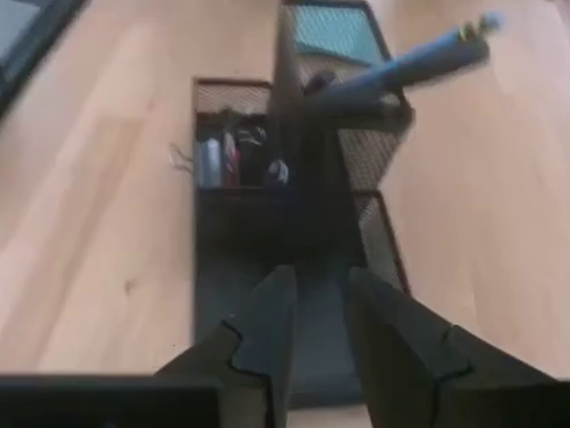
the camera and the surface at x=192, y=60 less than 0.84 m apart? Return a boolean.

true

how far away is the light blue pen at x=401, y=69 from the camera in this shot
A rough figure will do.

~0.19 m

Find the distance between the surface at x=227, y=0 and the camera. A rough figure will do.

~0.42 m

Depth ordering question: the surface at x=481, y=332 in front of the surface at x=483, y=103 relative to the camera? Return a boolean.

true

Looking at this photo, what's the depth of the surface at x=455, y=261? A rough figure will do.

~0.29 m

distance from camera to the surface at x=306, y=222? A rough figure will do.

~0.26 m

